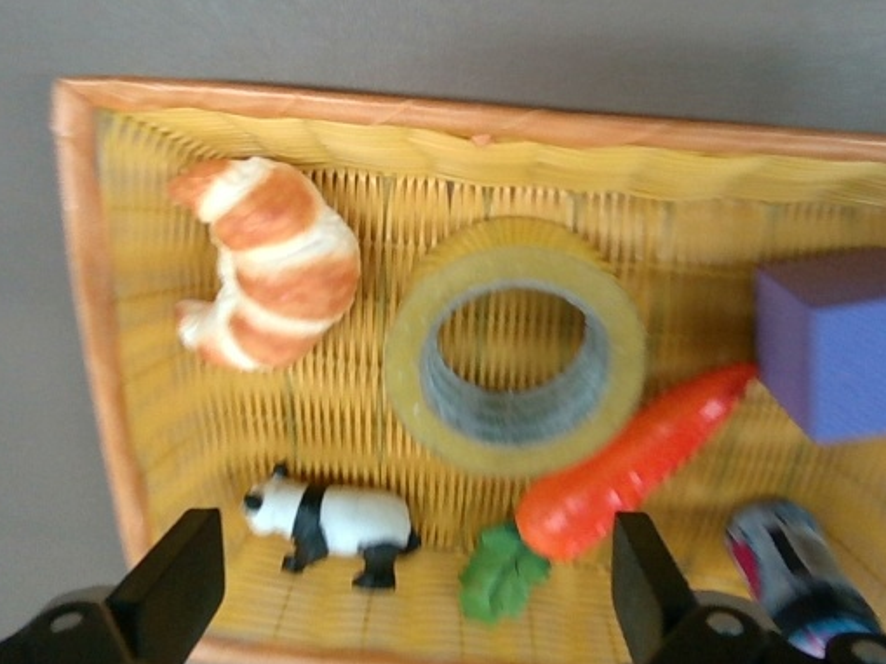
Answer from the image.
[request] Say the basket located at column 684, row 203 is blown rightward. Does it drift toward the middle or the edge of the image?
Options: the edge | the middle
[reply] the edge
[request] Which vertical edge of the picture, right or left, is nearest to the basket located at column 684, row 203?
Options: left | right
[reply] right
